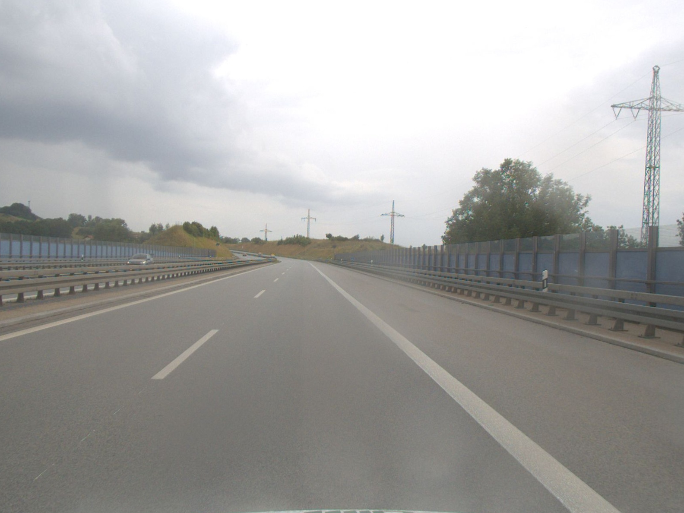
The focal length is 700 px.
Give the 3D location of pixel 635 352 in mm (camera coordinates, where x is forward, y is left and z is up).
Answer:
(11967, -4978, -1543)

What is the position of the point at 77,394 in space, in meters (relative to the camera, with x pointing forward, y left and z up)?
(7.51, 2.88, -1.43)

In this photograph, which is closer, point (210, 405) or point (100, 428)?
point (100, 428)

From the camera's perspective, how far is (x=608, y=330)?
1465cm

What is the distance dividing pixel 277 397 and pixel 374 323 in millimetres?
8833

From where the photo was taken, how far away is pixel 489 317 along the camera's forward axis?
18.5 meters

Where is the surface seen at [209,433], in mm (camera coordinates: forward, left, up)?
(6047, 1156, -1465)

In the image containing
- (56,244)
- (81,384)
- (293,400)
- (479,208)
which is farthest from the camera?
(56,244)

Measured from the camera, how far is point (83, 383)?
814 centimetres

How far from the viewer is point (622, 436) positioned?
620cm

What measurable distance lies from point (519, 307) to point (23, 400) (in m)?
16.5

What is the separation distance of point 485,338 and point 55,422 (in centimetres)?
902

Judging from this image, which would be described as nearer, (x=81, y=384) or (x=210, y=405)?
(x=210, y=405)

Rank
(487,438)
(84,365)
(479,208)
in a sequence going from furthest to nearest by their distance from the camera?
(479,208)
(84,365)
(487,438)

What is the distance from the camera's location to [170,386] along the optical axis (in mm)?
8146

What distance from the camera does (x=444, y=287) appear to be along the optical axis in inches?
1311

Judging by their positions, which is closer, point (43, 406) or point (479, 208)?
point (43, 406)

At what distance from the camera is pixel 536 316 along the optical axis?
18.4m

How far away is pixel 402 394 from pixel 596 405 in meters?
2.06

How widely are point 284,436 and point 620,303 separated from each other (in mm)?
10421

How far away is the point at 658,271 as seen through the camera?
1588 centimetres

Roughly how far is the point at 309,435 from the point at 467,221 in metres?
43.8

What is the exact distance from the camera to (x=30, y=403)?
7013 mm
